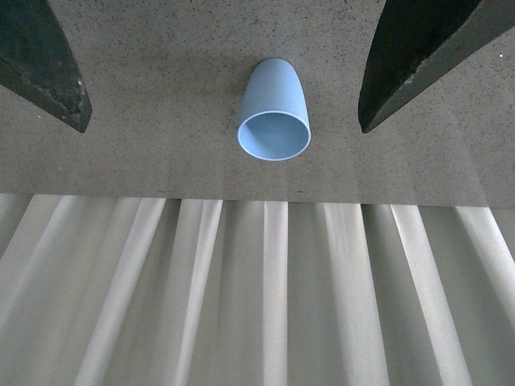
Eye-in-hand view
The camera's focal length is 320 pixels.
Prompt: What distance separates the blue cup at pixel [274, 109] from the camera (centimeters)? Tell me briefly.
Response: About 31.1 cm.

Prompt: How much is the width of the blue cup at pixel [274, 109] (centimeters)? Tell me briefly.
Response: About 7.0 cm, judging by the image.

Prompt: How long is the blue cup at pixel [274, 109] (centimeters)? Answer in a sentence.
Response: I'd put the blue cup at pixel [274, 109] at 11.9 cm.

